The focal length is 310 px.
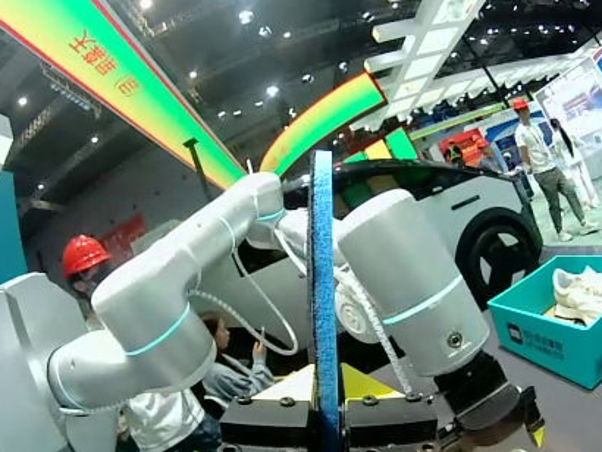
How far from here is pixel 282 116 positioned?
7.37m

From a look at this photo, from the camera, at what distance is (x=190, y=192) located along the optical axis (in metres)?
6.66

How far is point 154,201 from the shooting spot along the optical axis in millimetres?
6561

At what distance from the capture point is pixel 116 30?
12.548 feet

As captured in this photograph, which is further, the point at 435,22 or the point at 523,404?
the point at 435,22

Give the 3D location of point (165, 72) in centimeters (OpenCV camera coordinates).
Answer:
(-269.4, -303.5, 517.2)

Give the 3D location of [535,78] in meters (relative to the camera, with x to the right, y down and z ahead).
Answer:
(6.634, -4.573, 6.436)

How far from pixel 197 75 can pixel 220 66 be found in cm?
51.2

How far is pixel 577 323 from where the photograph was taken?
513mm

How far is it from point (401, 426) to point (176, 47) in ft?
20.93

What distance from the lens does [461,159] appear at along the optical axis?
21.292ft

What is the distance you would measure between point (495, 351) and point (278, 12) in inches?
244.66

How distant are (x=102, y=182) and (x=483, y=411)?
325.39 inches

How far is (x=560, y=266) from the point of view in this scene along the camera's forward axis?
2.171 ft

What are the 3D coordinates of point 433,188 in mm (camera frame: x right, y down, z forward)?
(1239, -372, 2734)

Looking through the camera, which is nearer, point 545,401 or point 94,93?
point 545,401

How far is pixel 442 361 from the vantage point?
0.26 meters

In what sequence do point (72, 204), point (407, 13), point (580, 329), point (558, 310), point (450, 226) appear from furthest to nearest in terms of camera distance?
point (72, 204), point (407, 13), point (450, 226), point (558, 310), point (580, 329)

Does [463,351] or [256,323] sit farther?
[256,323]

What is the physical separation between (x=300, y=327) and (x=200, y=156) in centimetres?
553.7

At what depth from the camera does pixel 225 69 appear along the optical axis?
581.8 centimetres

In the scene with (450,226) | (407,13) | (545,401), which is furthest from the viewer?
(407,13)

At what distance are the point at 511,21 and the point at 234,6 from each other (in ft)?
22.22
